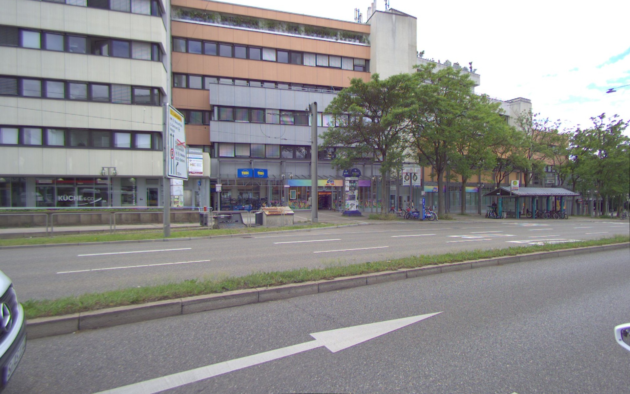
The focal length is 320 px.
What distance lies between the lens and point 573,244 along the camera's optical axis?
33.0 ft

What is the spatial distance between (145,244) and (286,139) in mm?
26128

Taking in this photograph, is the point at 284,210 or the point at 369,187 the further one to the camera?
the point at 369,187

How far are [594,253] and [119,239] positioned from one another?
16.1 m

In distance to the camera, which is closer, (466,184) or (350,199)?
(350,199)

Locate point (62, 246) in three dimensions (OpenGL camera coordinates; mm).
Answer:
(-8759, -1562, -11101)

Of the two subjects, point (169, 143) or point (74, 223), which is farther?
point (74, 223)

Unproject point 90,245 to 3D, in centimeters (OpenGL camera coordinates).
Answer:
(-803, -156, -1145)

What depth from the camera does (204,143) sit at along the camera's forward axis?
36.5 metres

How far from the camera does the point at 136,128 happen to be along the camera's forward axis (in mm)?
28291

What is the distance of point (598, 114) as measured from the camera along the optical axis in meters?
44.5

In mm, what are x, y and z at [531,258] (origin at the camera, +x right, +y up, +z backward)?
(5558, -1469, -8399)

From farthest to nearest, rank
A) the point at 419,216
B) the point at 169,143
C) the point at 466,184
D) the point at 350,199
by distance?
the point at 466,184
the point at 350,199
the point at 419,216
the point at 169,143

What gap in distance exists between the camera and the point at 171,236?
1373 cm

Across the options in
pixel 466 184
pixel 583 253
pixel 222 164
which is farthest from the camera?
pixel 466 184

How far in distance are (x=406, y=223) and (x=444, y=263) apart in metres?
16.7

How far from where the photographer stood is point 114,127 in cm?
2781

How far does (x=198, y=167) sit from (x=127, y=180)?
8.68 m

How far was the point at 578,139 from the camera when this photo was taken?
172 feet

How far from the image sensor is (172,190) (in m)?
24.7

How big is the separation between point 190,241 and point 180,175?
366 cm

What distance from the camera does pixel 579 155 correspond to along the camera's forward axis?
171 feet

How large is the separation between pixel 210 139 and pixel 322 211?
1405cm
